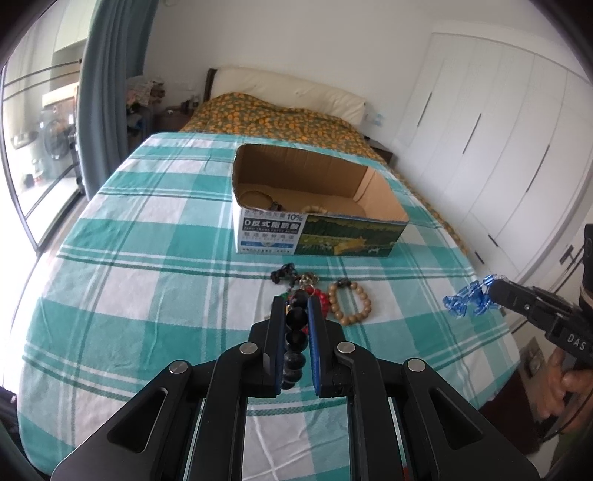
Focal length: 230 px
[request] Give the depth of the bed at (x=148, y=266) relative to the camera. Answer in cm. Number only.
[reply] 26.3
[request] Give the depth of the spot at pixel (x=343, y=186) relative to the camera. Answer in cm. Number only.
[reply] 50.9
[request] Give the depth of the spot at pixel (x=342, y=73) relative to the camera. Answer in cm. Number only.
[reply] 197.9
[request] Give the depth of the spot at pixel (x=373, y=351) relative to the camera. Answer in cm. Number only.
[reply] 25.7
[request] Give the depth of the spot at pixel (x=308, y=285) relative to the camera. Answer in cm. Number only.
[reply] 30.6
